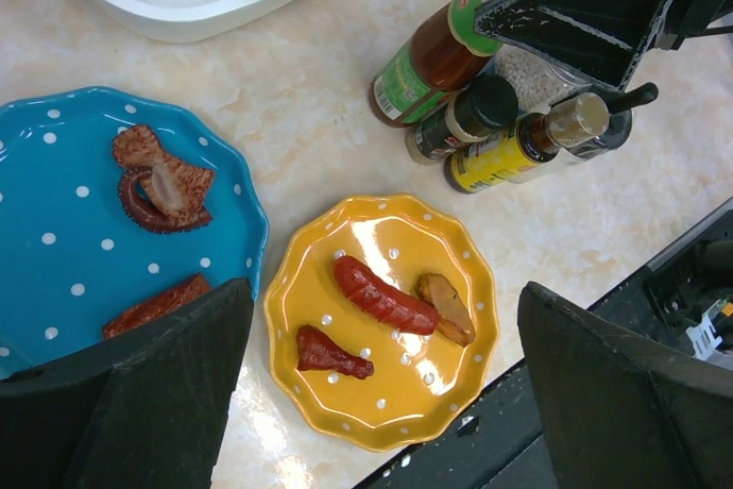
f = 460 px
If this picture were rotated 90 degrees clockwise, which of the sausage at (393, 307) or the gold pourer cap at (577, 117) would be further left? the sausage
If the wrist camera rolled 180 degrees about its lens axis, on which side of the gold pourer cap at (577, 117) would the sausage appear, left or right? right
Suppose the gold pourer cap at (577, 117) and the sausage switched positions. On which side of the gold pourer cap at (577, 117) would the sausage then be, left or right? right
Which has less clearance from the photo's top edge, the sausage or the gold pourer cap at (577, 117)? the gold pourer cap
